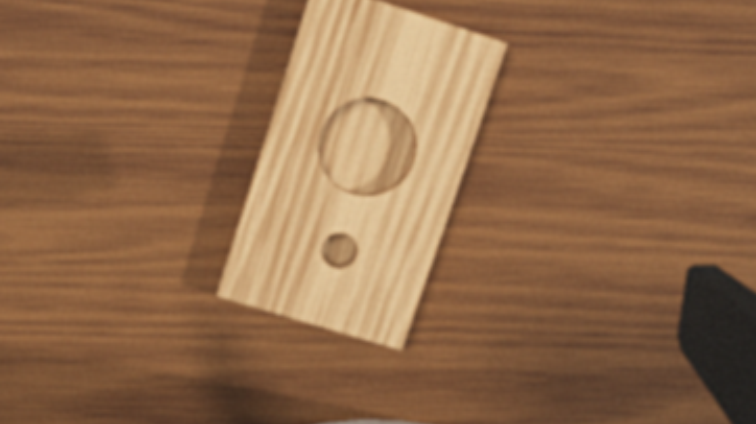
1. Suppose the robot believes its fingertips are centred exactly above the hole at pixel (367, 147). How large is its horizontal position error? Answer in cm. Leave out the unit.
2.0
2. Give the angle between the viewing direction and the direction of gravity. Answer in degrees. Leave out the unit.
12
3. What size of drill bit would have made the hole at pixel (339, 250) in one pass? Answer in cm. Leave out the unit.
0.9
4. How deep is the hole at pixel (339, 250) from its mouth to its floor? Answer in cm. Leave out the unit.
0.6
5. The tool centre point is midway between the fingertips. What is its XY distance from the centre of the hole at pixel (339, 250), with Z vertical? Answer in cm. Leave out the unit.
1.3
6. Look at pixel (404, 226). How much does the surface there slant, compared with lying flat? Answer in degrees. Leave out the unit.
0
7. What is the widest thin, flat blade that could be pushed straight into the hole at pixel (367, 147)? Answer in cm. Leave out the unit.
2.3
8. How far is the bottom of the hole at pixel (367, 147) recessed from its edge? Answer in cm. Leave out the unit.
0.5
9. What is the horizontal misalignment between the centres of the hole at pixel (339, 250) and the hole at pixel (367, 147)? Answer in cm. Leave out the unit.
2.6
